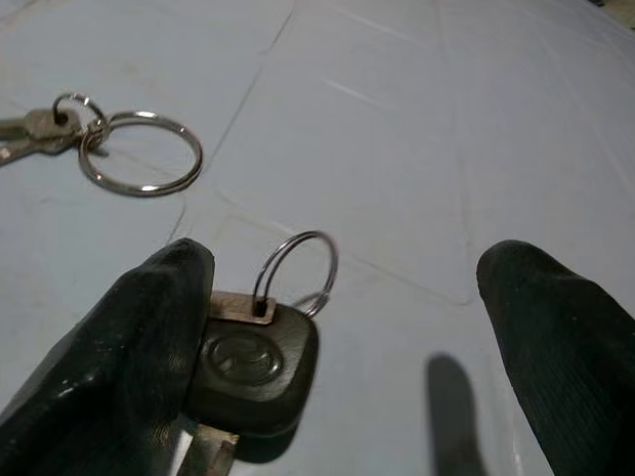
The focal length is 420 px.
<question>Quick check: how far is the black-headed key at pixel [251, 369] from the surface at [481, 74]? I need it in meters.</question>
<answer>~0.293 metres</answer>
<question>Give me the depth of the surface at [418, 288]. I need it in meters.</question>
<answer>I'd say 0.152 metres.</answer>
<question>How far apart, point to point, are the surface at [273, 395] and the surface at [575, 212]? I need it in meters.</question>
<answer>That's roughly 0.201 metres.</answer>
